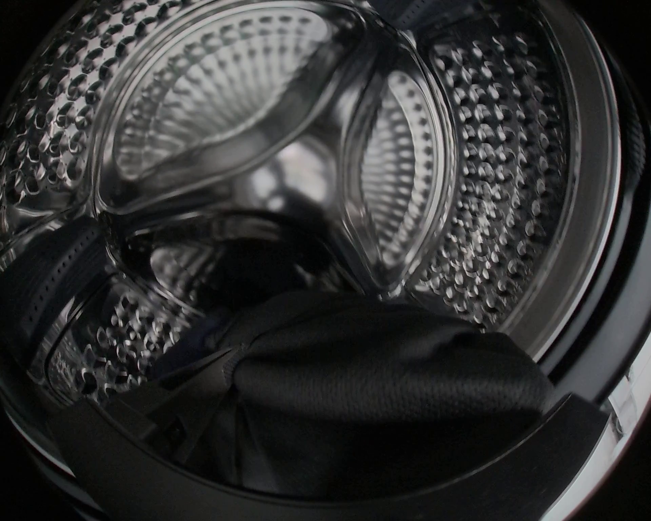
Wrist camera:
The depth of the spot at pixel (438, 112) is 20.3 cm.
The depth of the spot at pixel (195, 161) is 13.9 cm.
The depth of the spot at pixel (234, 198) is 16.5 cm.
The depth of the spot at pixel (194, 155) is 13.7 cm.
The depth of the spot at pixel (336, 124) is 15.7 cm.
